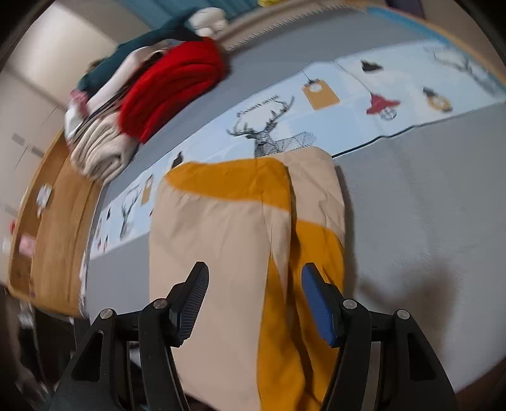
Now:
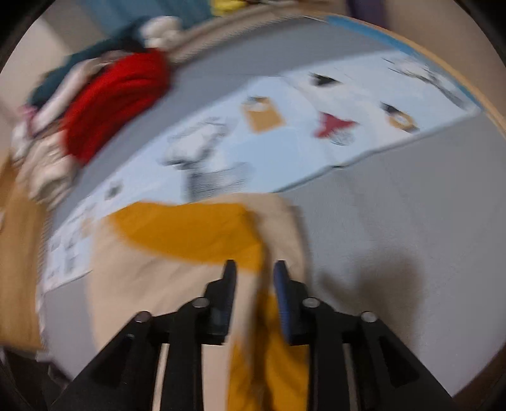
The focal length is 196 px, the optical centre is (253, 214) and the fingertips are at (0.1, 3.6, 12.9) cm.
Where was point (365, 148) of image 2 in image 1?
[410, 124]
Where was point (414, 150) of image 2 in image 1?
[450, 127]
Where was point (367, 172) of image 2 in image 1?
[409, 141]
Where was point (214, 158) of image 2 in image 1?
[279, 129]
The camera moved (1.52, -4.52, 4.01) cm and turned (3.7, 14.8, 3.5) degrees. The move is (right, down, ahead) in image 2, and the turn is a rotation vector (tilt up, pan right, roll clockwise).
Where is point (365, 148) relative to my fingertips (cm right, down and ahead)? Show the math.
Match in image 1: (410, 124)
Lens distortion: too large to triangulate
Depth by eye ≈ 21.9 cm
Right of the camera ≈ 14.9 cm
Down from the camera ≈ -8.7 cm
From the fingertips = (right, down, depth) − fingertips = (14.9, -8.7, 21.9) − (0.1, 3.6, 12.9) = (14.8, -12.3, 9.0) cm
Between the fingers? no
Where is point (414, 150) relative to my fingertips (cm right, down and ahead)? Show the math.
Match in image 1: (450, 127)
Lens distortion: too large to triangulate
Depth by eye ≈ 19.1 cm
Right of the camera ≈ 22.3 cm
Down from the camera ≈ -8.8 cm
From the fingertips = (right, down, depth) − fingertips = (22.3, -8.8, 19.1) − (0.1, 3.6, 12.9) = (22.2, -12.4, 6.2) cm
Between the fingers? no
